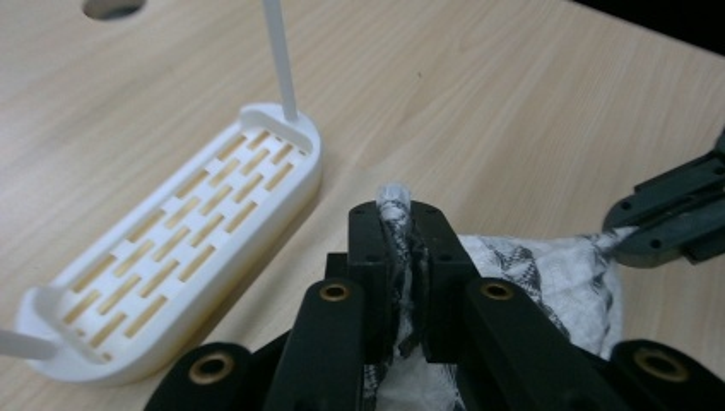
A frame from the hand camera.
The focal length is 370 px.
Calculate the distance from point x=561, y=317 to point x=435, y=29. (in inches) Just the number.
10.7
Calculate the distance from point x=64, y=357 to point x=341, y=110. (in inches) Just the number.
7.6
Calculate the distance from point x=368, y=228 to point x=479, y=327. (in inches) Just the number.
1.4
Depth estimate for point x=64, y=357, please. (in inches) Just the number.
5.7
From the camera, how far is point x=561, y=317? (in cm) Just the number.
9.2
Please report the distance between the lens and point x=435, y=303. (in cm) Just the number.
7.7
